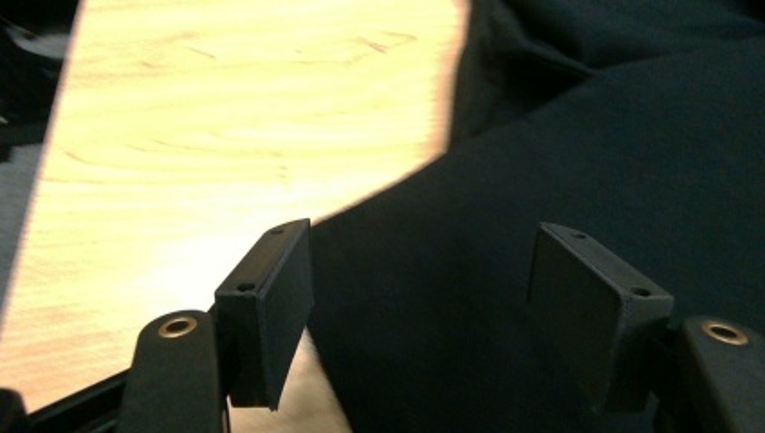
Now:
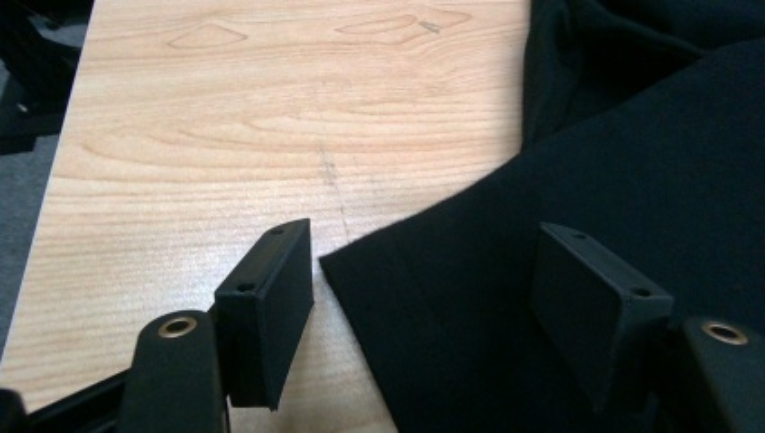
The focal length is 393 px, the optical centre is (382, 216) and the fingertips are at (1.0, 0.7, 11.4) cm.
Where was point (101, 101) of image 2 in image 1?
[83, 114]
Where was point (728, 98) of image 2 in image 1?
[612, 108]
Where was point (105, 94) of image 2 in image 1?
[86, 108]
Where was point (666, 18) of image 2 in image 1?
[574, 42]
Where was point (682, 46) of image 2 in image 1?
[577, 66]
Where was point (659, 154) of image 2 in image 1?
[557, 154]
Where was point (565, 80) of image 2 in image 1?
[487, 94]
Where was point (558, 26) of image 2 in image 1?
[482, 48]
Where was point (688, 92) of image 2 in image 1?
[582, 104]
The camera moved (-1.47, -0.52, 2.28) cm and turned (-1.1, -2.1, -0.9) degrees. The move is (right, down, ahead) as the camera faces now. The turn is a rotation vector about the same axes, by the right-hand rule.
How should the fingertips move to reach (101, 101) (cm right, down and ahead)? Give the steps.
In image 1: (83, 114)
Lens distortion: small
Without the rotation = (83, 114) rotated by (1.1, 2.1, 0.9) degrees = (105, 104)
Disparity in x = 105 − 101 = 4 px, too small to triangulate
Estimated depth ≈ 14.3 cm
Right of the camera = (x − centre x) × depth ÷ focal length = (101 − 382) × 14.3 ÷ 393 = -10.2 cm
Down from the camera = (y − centre y) × depth ÷ focal length = (101 − 216) × 14.3 ÷ 393 = -4.2 cm
From the fingertips = (right, down, depth) − fingertips = (-10.2, -4.2, 14.3) − (1.0, 0.7, 11.4) = (-11.2, -4.9, 2.9) cm
Would closing now pinch that exact spot? no
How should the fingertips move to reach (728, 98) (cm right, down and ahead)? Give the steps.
In image 1: (612, 108)
Lens distortion: small
Without the rotation = (612, 108) rotated by (1.1, 2.1, 0.9) degrees = (635, 101)
Disparity in x = 635 − 728 = -93 px
Pixels from centre = 635 − 382 = 253 px
Depth = (focal length × move right − pixels from centre × move ahead) ÷ disparity = (393 × (-1.47) − 253 × 2.28) ÷ (-93) = (-577.71 − 576.84) ÷ (-93) = -1154.55 ÷ (-93) = 12.4 cm
Right of the camera = (x − centre x) × depth ÷ focal length = (728 − 382) × 12.4 ÷ 393 = 10.9 cm
Down from the camera = (y − centre y) × depth ÷ focal length = (98 − 216) × 12.4 ÷ 393 = -3.7 cm
From the fingertips = (right, down, depth) − fingertips = (10.9, -3.7, 12.4) − (1.0, 0.7, 11.4) = (9.9, -4.4, 1.0) cm
Would closing now pinch that exact spot? no
